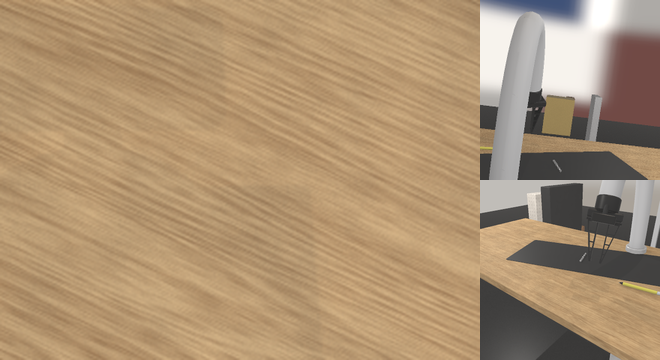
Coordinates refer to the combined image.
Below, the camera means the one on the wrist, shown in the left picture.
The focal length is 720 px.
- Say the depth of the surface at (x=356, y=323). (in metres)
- It's about 0.213 m away.
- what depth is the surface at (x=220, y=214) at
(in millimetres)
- 208 mm.
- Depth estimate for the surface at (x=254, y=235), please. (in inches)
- Its depth is about 8.3 in.
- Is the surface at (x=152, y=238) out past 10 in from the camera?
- No.
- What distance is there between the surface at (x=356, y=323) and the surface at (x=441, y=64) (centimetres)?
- Somewhere around 8.7 cm.
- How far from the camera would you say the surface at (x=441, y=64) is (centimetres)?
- Estimated at 24.3 cm.
